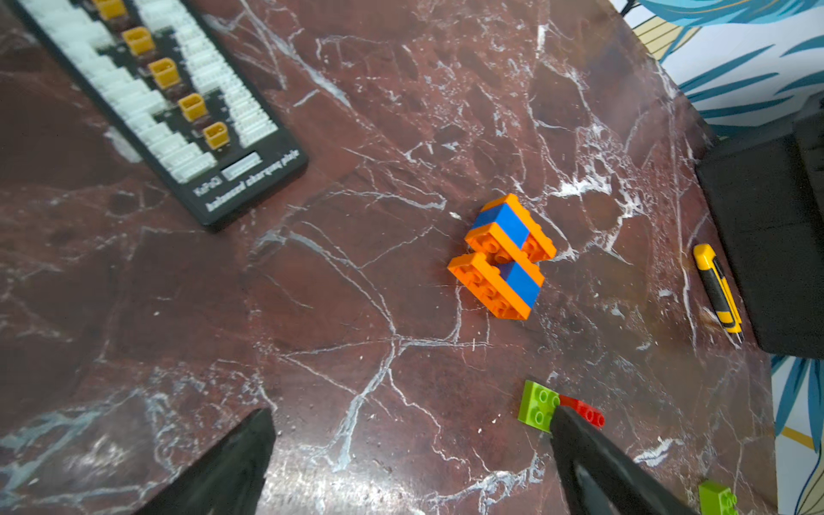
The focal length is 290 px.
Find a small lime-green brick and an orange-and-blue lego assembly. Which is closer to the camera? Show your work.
Small lime-green brick: at (539, 401), depth ~ 23.9 cm
Orange-and-blue lego assembly: at (499, 272), depth ~ 21.6 cm
Depths: 21.6 < 23.9
Closer: orange-and-blue lego assembly
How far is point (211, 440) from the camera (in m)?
0.150
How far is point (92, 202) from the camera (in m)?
0.141
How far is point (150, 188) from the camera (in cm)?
15.2
